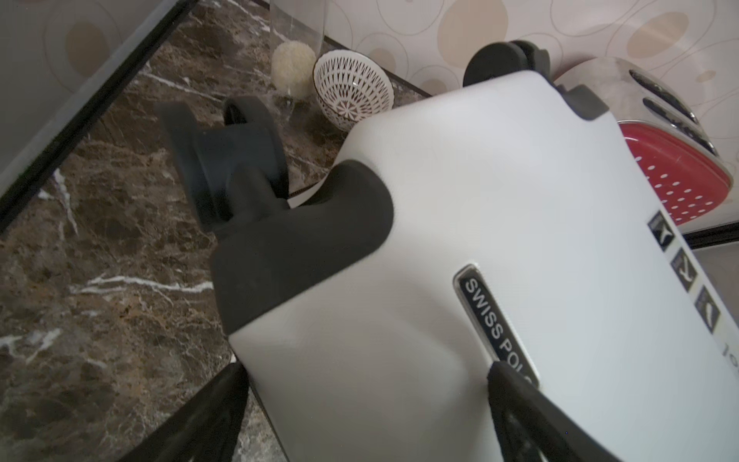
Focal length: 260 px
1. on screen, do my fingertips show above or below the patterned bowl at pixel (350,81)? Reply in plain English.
In the picture, the fingertips are below the patterned bowl at pixel (350,81).
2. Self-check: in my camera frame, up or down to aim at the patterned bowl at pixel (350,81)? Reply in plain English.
To point straight at the patterned bowl, the robot's hand shifts in its camera picture up.
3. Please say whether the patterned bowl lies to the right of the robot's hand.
No.
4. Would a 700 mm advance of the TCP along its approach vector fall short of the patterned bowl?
No.
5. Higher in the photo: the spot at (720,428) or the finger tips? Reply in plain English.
In the photo, the finger tips appear higher than the spot at (720,428).
